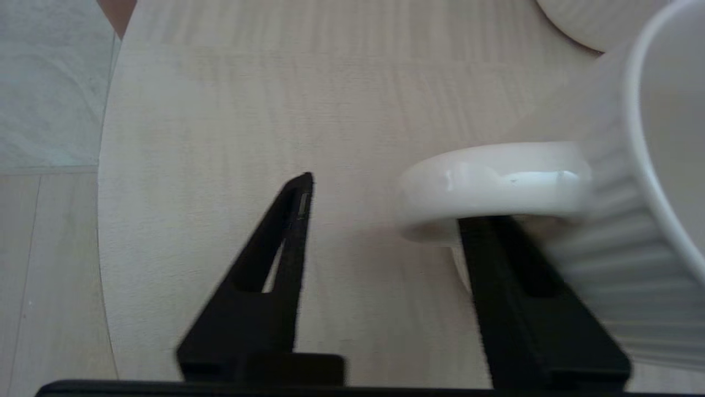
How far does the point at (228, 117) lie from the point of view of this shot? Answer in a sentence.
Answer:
The camera is separated from the point at (228, 117) by 15.7 cm.
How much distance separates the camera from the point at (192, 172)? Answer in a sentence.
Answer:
The image puts the point at (192, 172) at a depth of 14.7 cm.
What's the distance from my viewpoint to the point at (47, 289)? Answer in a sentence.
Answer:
Along the camera's viewing axis, the point at (47, 289) is 78.4 cm out.
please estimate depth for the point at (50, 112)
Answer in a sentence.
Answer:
In this image, the depth of the point at (50, 112) is roughly 89.6 cm.
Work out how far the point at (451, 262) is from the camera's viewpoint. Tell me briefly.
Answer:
The camera depth at the point at (451, 262) is 15.6 cm.
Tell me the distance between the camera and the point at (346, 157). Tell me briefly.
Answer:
The depth of the point at (346, 157) is 16.1 cm.
